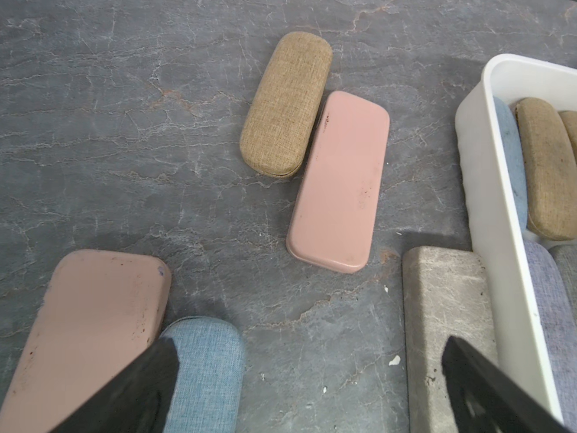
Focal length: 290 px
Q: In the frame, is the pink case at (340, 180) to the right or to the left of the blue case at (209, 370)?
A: right
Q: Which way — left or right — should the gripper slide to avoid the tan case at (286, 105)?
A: right
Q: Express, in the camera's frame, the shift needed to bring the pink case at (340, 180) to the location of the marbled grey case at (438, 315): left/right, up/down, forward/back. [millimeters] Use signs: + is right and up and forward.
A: (77, -101, -25)
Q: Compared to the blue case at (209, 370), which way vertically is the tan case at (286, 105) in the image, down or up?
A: up
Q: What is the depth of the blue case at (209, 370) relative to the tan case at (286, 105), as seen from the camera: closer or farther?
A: closer
